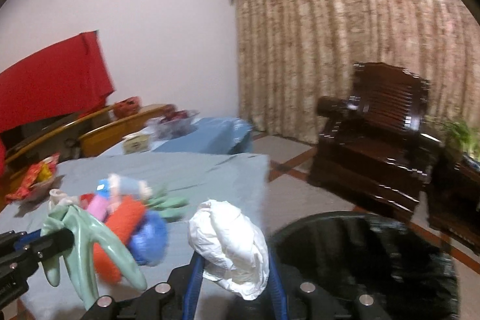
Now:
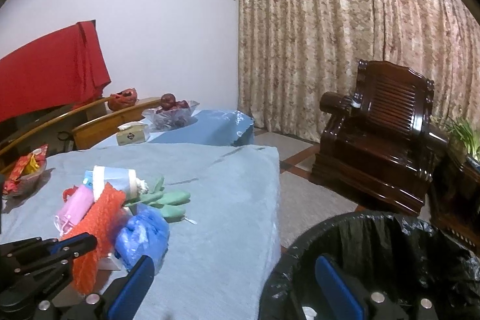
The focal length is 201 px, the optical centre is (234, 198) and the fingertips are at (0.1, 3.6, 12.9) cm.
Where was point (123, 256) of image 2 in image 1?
[135, 250]
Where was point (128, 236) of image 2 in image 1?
[139, 234]
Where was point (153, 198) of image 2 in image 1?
[157, 202]
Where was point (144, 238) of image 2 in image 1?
[151, 235]
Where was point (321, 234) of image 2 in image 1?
[294, 231]
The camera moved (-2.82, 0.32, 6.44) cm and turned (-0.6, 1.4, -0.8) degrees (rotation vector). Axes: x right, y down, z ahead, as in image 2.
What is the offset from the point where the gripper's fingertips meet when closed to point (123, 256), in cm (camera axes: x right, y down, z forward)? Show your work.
Match in image 1: (135, 250)
Lens distortion: too large to triangulate
Estimated depth ≈ 20.6 cm
Right of the camera ≈ -13.3 cm
Down from the camera ≈ 6.9 cm
From the fingertips = (right, down, depth) - fingertips = (-13.3, 6.9, 20.6) - (0.1, 3.6, 12.9) = (-13.4, 3.3, 7.7) cm
Is that point where the fingertips would close? no
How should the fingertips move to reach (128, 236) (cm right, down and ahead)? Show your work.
Match in image 1: (139, 234)
Lens distortion: too large to triangulate
Estimated depth ≈ 21.3 cm
Right of the camera ≈ -12.7 cm
Down from the camera ≈ 4.6 cm
From the fingertips = (right, down, depth) - fingertips = (-12.7, 4.6, 21.3) - (0.1, 3.6, 12.9) = (-12.8, 1.0, 8.4) cm
Is that point where the fingertips would close? no
